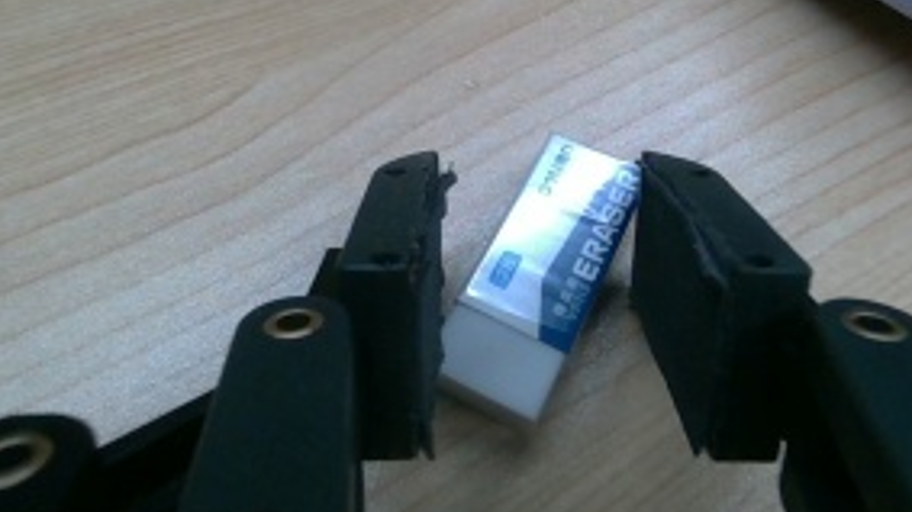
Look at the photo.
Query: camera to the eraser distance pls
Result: 9.4 cm
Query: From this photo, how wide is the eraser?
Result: 1.5 cm
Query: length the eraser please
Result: 3.8 cm
